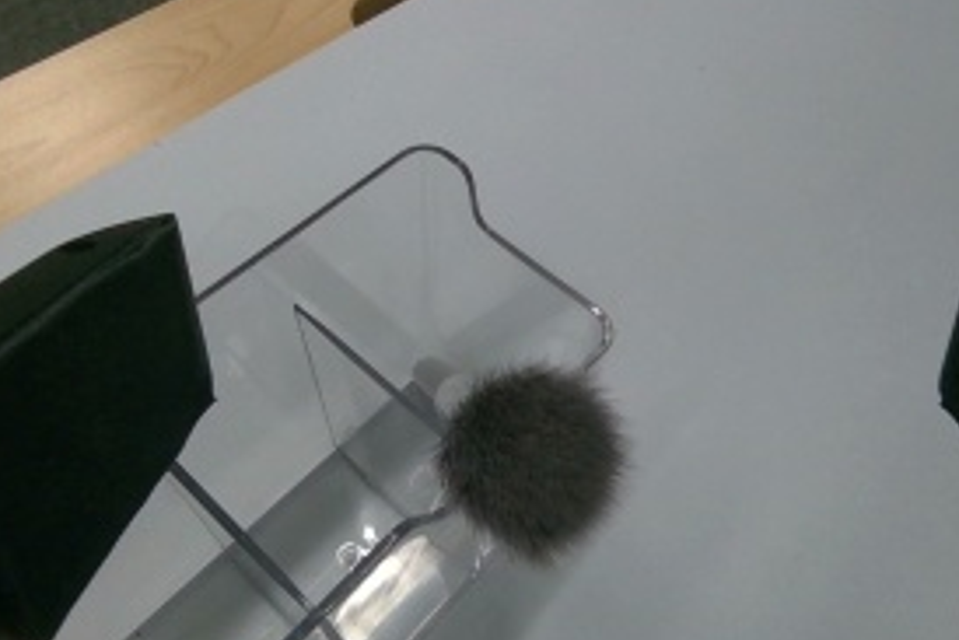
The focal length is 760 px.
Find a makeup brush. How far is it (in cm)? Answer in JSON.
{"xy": [533, 442], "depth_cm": 10.3}
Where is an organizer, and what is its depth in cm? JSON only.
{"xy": [299, 554], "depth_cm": 21.5}
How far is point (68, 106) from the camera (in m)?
0.330
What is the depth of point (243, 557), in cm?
21.1
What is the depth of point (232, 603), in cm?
20.6
